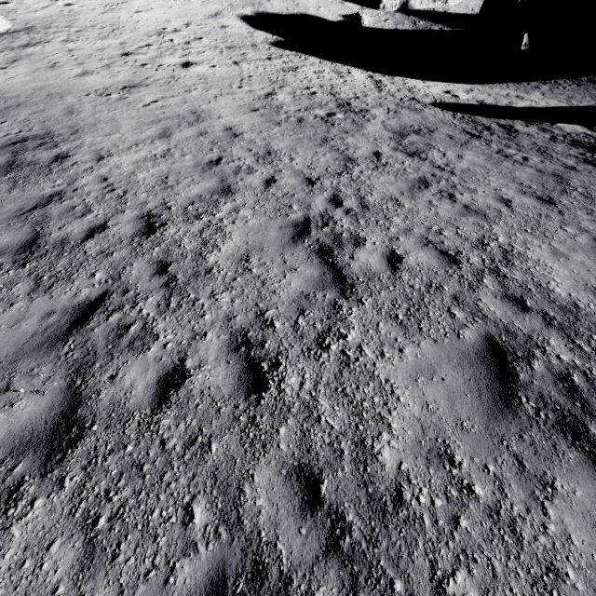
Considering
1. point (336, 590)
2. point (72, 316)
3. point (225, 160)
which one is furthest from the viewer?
point (225, 160)

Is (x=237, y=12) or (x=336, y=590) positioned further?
(x=237, y=12)

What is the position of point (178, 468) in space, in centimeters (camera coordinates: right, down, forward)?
(-120, 171, 299)

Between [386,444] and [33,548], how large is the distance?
3.33 metres

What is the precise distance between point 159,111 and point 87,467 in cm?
1237

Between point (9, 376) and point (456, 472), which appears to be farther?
point (9, 376)

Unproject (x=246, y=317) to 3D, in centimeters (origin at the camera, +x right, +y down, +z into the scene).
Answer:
(-76, 28, 440)

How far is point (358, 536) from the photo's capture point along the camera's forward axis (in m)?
2.58

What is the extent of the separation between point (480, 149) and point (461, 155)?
1.31 m

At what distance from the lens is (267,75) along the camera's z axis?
16469 millimetres

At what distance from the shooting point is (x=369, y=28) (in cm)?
2853

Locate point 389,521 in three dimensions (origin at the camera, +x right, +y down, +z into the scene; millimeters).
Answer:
(814, 1988, 2645)

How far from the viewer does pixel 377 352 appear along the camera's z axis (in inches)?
156

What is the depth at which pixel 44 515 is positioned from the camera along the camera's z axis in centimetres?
274

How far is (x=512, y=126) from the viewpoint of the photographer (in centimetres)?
1316

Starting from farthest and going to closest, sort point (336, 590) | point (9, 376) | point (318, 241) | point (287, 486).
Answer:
point (318, 241) > point (9, 376) > point (287, 486) > point (336, 590)

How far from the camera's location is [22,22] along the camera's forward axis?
16406 mm

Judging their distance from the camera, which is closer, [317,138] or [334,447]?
[334,447]

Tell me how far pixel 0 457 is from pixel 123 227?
4.28 meters

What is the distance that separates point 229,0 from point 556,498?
36.1 m

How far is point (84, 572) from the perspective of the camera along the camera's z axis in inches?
97.0

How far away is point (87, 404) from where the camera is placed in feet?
11.4

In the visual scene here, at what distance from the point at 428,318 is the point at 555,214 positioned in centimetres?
510
